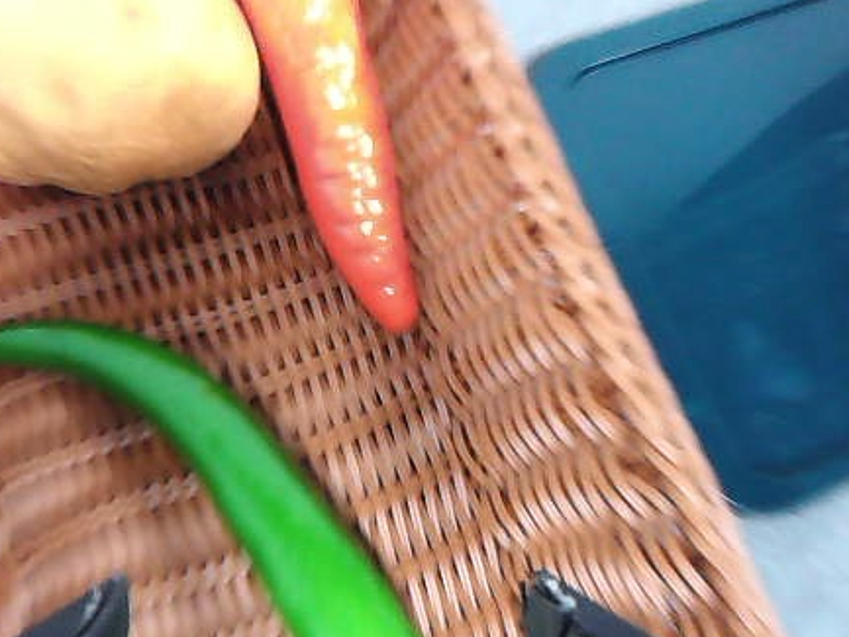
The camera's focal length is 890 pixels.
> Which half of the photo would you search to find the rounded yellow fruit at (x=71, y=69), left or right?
left
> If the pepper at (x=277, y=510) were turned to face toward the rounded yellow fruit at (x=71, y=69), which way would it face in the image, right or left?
left
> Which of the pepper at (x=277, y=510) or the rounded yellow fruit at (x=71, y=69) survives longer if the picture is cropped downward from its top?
the pepper
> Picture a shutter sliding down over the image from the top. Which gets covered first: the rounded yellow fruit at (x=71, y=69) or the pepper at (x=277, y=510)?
the rounded yellow fruit
